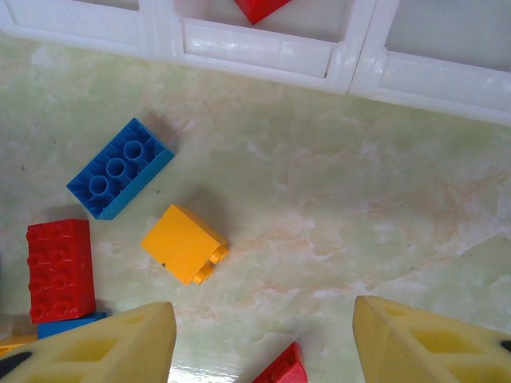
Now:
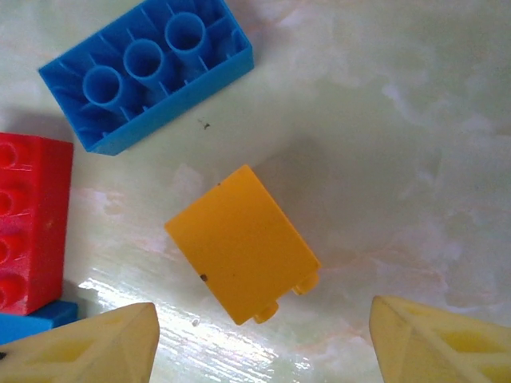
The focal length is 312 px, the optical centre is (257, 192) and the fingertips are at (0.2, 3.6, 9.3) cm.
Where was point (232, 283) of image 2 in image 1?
[178, 263]
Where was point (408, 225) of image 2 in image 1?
[280, 216]
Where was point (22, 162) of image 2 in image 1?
[64, 234]
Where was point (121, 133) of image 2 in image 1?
[112, 205]
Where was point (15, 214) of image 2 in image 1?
[64, 261]
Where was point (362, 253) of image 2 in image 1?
[260, 238]
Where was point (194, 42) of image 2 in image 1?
[138, 153]
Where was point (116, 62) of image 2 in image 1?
[103, 172]
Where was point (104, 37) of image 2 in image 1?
[95, 161]
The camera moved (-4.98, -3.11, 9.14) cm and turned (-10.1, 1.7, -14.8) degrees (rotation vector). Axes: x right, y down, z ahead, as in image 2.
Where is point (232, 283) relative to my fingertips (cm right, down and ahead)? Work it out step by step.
Match in image 1: (178, 263)
Lens distortion: small
Corrected for the turn = (178, 263) rotated by (10.1, -1.7, 14.8) degrees = (161, 184)
Parallax in y = 184 − 283 = -99 px
Pixels from centre = 184 − 192 = -8 px
Depth = (focal length × move down − pixels from centre × move ahead) ÷ parallax = (312 × (-3.11) − (-8) × 9.14) ÷ (-99) = (-970.32 − (-73.12)) ÷ (-99) = -897.2 ÷ (-99) = 9.1 cm
Right of the camera = (x − centre x) × depth ÷ focal length = (232 − 257) × 9.1 ÷ 312 = -0.7 cm
Down from the camera = (y − centre y) × depth ÷ focal length = (283 − 192) × 9.1 ÷ 312 = 2.7 cm
Offset = (right, down, depth) − fingertips = (-0.7, 2.7, 9.1) − (0.2, 3.6, 9.3) = (-0.9, -0.9, -0.2) cm
Would closing now pinch that exact spot? maybe
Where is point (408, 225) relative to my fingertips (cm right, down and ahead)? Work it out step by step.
Match in image 1: (280, 216)
Lens distortion: small
Corrected for the turn = (280, 216) rotated by (10.1, -1.7, 14.8) degrees = (271, 165)
Parallax in x = 271 − 408 = -137 px
Pixels from centre = 271 − 257 = 14 px
Depth = (focal length × move right − pixels from centre × move ahead) ÷ parallax = (312 × (-4.98) − 14 × 9.14) ÷ (-137) = (-1553.76 − 127.96) ÷ (-137) = -1681.72 ÷ (-137) = 12.3 cm
Right of the camera = (x − centre x) × depth ÷ focal length = (408 − 257) × 12.3 ÷ 312 = 6.0 cm
Down from the camera = (y − centre y) × depth ÷ focal length = (225 − 192) × 12.3 ÷ 312 = 1.3 cm
Offset = (right, down, depth) − fingertips = (6.0, 1.3, 12.3) − (0.2, 3.6, 9.3) = (5.8, -2.3, 3.0) cm
Would closing now pinch that exact spot? no
